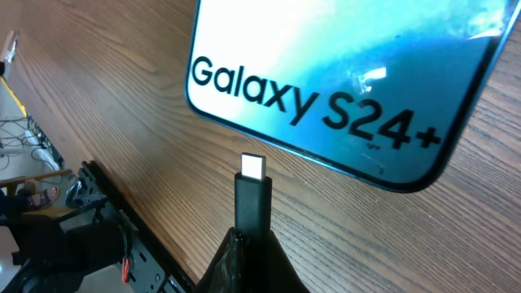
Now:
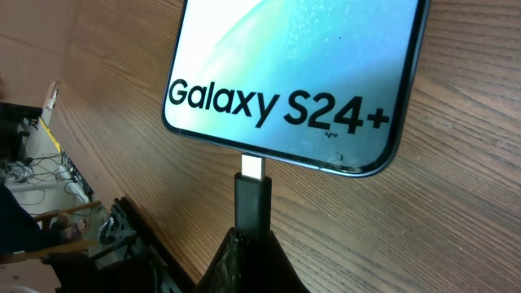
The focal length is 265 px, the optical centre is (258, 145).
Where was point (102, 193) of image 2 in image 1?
[70, 156]
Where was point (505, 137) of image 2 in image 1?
[486, 108]
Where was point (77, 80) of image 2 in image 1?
[39, 31]
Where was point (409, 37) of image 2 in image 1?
moved
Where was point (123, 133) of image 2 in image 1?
[92, 93]
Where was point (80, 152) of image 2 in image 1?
[45, 112]
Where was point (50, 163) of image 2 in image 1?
[15, 127]
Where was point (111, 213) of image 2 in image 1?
[79, 177]
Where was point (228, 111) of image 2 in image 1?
moved
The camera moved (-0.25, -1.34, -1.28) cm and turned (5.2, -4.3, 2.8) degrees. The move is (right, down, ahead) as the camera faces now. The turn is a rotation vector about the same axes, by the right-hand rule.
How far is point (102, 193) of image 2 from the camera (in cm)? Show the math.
Same point in image 1: (70, 156)
Lens distortion: small
Without the rotation = (70, 156) rotated by (-5.2, 4.3, -2.8) degrees = (98, 188)
Disparity in y = 188 - 193 = -5 px, too small to triangulate
Depth ~ 52.0 cm
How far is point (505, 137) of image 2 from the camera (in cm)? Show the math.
Same point in image 1: (486, 108)
Lens distortion: small
Without the rotation = (486, 108) rotated by (-5.2, 4.3, -2.8) degrees = (519, 118)
Disparity in y = 118 - 137 = -19 px
Pixels from centre = 118 - 145 = -27 px
Depth = (focal length * move down - pixels from centre * move ahead) / disparity = (265 * (-1.34) - (-27) * (-1.28)) / (-19) = (-355.1 - 34.56) / (-19) = -389.66 / (-19) = 20.5 cm
